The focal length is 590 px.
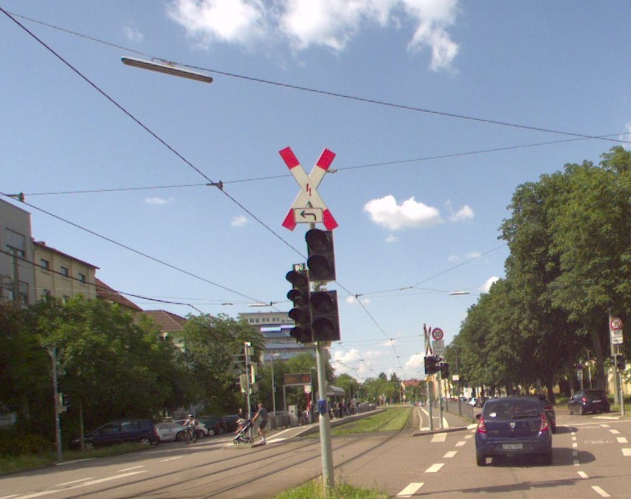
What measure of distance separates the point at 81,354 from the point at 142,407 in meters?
17.4

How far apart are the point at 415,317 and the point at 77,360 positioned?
16.3 meters

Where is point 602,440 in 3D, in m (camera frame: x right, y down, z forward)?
(8.26, 5.30, 15.43)

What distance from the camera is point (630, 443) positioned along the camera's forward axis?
14033 millimetres

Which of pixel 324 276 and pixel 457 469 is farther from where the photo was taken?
pixel 457 469

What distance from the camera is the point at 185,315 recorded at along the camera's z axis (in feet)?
237

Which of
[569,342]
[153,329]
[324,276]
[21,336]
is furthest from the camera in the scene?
[153,329]

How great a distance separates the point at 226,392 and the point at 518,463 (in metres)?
60.7

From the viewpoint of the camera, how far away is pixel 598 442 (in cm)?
1503

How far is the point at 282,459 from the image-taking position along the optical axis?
57.3 ft

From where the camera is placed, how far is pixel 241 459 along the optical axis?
1883 cm

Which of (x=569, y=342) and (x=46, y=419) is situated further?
(x=569, y=342)

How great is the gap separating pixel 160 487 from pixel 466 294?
27161 mm

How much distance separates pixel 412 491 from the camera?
29.9 feet

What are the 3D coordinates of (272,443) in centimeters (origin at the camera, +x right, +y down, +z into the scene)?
(-187, 821, 2635)

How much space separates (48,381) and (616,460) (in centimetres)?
2861

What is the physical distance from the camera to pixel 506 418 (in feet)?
38.4

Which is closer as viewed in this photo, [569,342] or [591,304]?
[591,304]

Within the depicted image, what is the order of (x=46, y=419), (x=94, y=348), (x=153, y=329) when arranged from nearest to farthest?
1. (x=94, y=348)
2. (x=46, y=419)
3. (x=153, y=329)

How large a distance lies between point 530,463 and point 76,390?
26.0 meters

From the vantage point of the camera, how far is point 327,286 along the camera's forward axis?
9.51 metres

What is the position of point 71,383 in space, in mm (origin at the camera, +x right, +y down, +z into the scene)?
(-11140, 6616, 32650)

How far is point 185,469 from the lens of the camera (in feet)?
57.1
